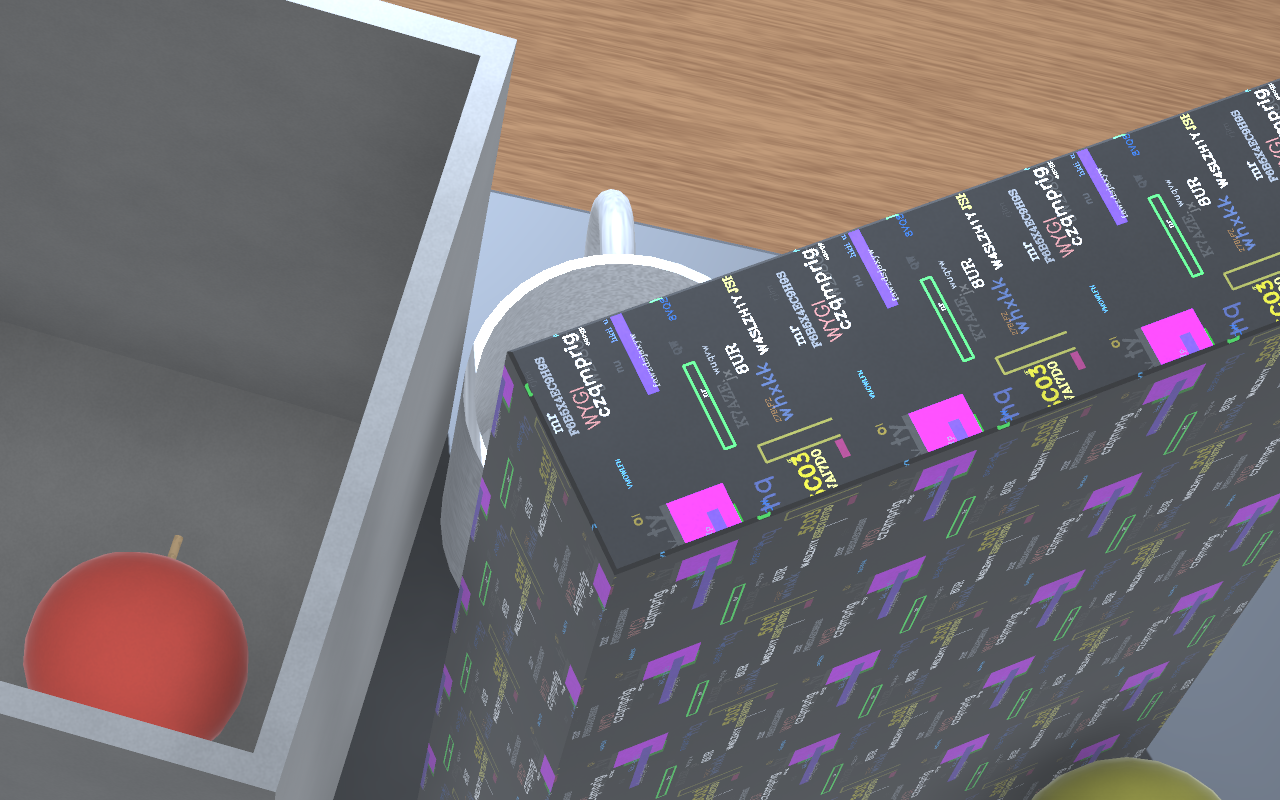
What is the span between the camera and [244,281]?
101.2 cm

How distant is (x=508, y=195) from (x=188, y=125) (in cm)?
18.9

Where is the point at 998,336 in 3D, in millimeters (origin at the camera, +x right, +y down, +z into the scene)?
(74, -13, 751)

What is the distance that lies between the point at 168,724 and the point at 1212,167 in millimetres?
347

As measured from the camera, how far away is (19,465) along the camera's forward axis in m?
1.05

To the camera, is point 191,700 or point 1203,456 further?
point 191,700

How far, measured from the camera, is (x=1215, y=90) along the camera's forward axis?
2.05m

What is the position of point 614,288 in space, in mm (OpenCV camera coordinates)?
(-7, -31, 1028)

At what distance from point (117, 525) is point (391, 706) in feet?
0.31

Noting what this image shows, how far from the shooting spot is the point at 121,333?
3.477ft

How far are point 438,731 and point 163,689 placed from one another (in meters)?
0.09

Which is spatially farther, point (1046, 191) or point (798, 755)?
point (798, 755)

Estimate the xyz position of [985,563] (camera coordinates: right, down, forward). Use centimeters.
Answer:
(7.7, 3.7, 82.0)

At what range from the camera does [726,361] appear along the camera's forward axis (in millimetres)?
741

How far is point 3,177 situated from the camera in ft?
3.26

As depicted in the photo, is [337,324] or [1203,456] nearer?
[1203,456]

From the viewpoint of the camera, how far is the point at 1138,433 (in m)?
0.79

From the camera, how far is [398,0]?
2.01 meters

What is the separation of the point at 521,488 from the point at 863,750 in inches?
7.36

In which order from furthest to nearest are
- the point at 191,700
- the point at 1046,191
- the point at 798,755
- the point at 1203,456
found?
the point at 191,700 > the point at 798,755 > the point at 1203,456 > the point at 1046,191

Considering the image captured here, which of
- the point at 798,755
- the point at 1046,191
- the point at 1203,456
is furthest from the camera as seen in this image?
the point at 798,755

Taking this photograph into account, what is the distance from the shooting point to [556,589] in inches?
30.07

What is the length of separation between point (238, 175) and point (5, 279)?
0.390ft
